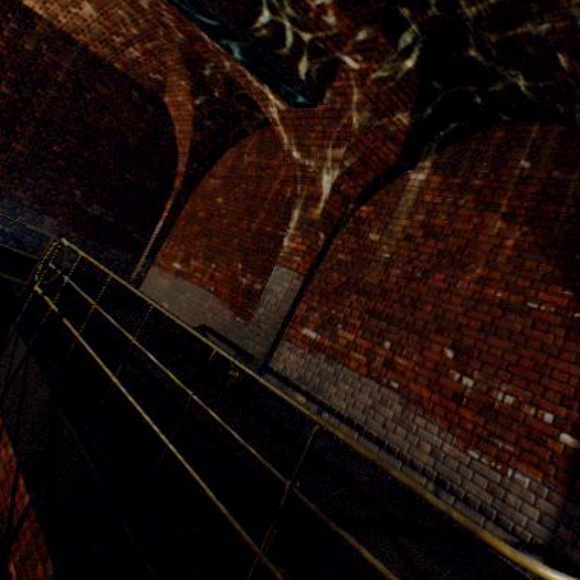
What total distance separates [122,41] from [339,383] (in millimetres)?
6892

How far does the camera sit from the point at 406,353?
523 centimetres

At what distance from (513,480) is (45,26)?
970 cm

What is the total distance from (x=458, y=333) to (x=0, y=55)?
8494 mm

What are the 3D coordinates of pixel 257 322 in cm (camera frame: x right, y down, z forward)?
(-41, 44, 700)

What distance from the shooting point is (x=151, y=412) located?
18.9ft

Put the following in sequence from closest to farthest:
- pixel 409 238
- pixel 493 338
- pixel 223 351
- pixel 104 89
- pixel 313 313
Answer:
1. pixel 223 351
2. pixel 493 338
3. pixel 409 238
4. pixel 313 313
5. pixel 104 89

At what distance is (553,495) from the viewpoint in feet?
12.4

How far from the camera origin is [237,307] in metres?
7.82

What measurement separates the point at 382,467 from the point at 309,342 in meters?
3.97

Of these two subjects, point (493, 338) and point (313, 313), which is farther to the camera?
point (313, 313)

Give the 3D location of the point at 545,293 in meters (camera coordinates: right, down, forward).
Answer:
(2.40, 0.04, 4.31)

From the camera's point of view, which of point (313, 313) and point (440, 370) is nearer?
point (440, 370)

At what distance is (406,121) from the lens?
18.9 feet

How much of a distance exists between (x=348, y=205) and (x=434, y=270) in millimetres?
1905

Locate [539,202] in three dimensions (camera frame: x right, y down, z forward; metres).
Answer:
(2.56, -0.89, 4.65)

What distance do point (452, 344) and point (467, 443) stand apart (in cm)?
96

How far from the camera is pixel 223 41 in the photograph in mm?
5738

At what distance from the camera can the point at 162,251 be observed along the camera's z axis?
1046cm

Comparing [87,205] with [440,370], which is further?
[87,205]

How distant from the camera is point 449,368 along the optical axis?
4.79 metres

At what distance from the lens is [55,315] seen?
856cm

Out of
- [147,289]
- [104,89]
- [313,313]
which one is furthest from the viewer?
[147,289]
